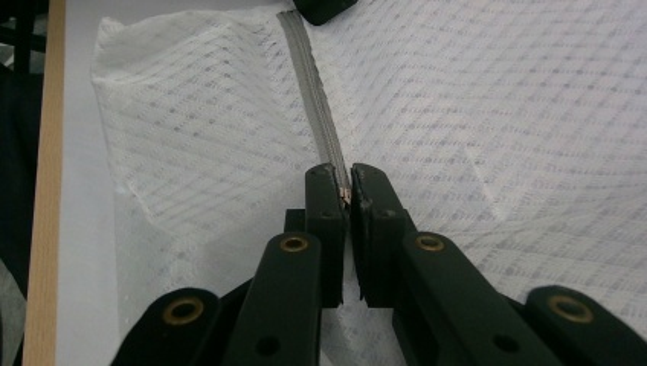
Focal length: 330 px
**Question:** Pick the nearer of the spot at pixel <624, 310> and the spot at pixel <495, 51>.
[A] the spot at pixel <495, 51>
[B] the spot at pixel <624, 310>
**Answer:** B

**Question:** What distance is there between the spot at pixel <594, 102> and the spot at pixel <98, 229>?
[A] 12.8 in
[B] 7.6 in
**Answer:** B

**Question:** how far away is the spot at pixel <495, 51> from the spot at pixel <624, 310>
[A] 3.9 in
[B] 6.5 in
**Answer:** A

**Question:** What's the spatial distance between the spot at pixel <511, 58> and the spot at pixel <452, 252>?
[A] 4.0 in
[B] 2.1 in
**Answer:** A

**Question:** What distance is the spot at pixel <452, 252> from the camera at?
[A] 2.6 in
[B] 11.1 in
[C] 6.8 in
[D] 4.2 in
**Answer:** A

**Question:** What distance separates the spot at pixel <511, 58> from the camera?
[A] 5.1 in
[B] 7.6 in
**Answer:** A

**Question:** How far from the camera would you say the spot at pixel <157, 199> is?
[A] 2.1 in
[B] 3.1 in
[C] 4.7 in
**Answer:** C

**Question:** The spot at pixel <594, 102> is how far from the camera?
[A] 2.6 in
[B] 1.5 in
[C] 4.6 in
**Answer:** C

